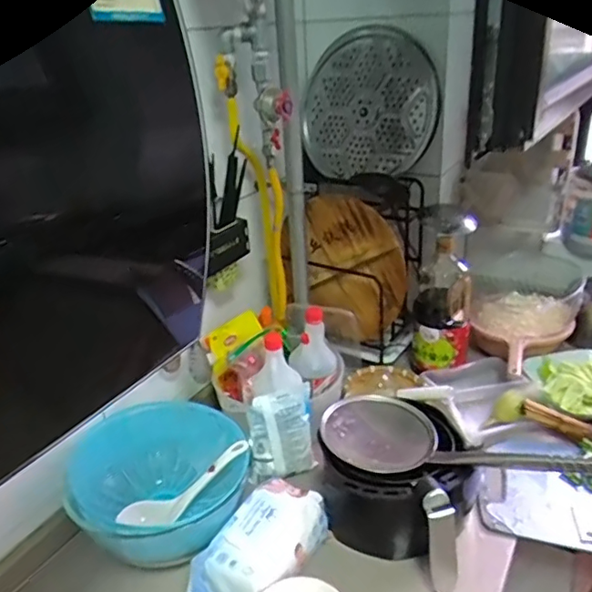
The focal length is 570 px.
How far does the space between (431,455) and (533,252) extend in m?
0.650

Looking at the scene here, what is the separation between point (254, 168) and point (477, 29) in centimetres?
48.8

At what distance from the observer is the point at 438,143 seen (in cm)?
109.8

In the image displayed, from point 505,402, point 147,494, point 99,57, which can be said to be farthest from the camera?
point 99,57

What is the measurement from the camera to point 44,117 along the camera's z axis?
1420mm

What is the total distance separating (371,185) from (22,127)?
0.895 m

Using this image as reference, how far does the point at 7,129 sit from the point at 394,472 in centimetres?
123.6

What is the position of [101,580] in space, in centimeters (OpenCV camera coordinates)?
(-26.5, 38.8, 77.4)

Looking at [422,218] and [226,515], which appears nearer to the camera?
[226,515]

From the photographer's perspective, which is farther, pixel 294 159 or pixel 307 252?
pixel 307 252

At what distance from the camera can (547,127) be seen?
2.473ft

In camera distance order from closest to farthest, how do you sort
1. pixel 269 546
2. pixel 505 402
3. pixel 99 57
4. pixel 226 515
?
pixel 269 546, pixel 226 515, pixel 505 402, pixel 99 57

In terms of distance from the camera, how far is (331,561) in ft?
2.621

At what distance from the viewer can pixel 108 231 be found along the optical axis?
1499mm

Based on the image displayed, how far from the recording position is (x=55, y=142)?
1.434 meters

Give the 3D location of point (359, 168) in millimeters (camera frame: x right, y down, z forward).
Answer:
(129, -260, 1164)

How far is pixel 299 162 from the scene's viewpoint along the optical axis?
1033 mm

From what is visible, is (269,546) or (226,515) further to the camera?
(226,515)

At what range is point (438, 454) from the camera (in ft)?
2.684

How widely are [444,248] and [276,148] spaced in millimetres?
367

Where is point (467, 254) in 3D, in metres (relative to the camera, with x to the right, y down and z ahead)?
(0.437, -0.106, 1.449)

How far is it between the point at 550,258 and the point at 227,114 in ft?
2.689

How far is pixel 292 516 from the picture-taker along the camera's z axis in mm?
764
